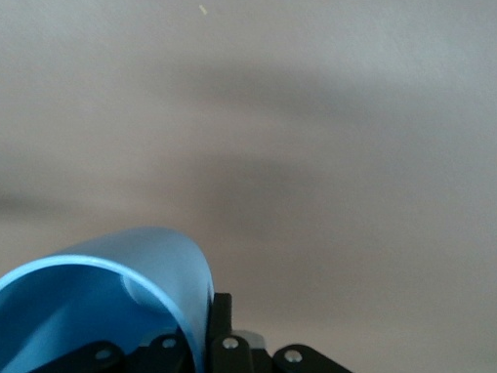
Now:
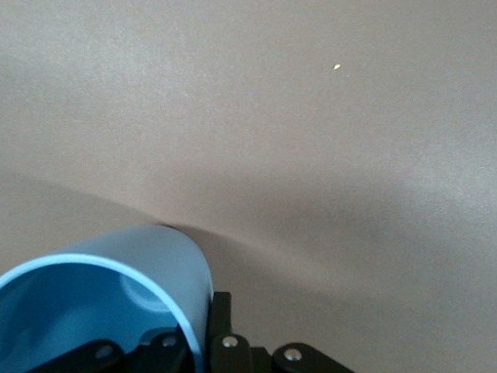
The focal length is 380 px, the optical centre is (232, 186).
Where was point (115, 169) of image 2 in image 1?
[71, 105]
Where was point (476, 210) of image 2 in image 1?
[306, 90]
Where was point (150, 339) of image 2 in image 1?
on the gripper
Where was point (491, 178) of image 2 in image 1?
[312, 68]
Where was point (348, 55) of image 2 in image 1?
[208, 1]
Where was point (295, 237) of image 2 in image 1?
[198, 128]
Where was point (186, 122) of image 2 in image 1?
[111, 65]
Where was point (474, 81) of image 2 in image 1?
[292, 7]
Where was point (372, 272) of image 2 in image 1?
[250, 141]
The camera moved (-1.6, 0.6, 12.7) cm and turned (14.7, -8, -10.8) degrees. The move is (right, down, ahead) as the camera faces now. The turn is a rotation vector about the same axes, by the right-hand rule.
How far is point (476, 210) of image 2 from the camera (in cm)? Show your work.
Same point in image 1: (306, 90)
Lens distortion: small
Corrected for the turn = (306, 90) rotated by (-14.7, 8, 10.8) degrees = (368, 208)
Parallax in x = 368 - 476 = -108 px
Pixels from centre = 368 - 232 = 136 px
Depth = (focal length × move right - pixels from centre × move ahead) / parallax = (380 × (-1.6) - 136 × 12.7) / (-108) = (-608 - 1727.2) / (-108) = -2335.2 / (-108) = 21.6 cm
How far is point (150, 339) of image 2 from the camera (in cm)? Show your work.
Same point in image 1: it moves with the camera, so can't triangulate
Depth ≈ 12.4 cm
